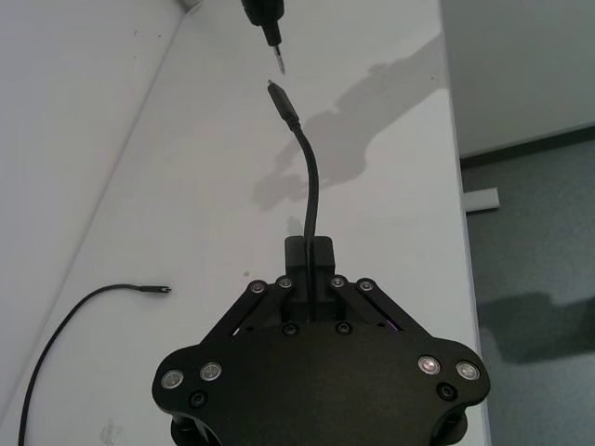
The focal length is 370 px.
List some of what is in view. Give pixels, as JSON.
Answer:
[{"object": "data cable", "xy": [310, 177]}]

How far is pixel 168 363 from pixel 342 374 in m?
0.051

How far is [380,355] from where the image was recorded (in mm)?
106

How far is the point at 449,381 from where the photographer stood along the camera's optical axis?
0.099 meters

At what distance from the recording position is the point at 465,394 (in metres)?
0.097

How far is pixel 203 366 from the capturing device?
106 mm

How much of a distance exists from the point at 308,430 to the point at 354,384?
1.8 cm

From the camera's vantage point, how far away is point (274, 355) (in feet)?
0.353

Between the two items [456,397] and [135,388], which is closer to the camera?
[456,397]

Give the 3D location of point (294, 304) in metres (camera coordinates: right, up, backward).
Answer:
(-0.001, -0.032, -0.148)

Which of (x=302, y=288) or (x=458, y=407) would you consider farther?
(x=302, y=288)

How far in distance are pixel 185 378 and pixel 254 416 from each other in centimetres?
2.4

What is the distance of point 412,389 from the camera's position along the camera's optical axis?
0.317 feet

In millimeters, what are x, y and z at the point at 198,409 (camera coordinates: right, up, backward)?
(-26, -49, -96)

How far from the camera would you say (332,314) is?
14.8 centimetres

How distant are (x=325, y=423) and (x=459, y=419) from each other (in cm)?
4.1

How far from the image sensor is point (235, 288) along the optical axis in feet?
1.018

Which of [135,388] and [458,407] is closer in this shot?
[458,407]
